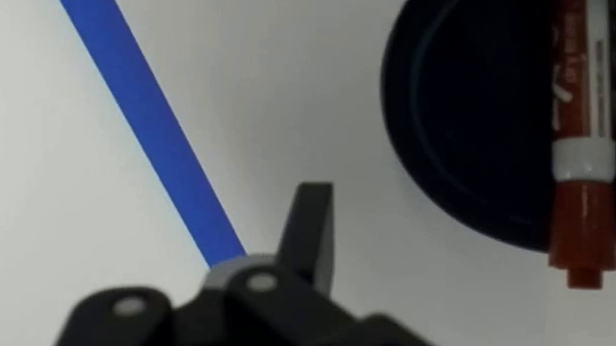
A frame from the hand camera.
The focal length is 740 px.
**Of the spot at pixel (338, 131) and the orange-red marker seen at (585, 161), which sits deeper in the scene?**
spot at pixel (338, 131)

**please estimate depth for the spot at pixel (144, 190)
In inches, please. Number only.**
14.1

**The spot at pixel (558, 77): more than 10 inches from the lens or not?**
Nope.

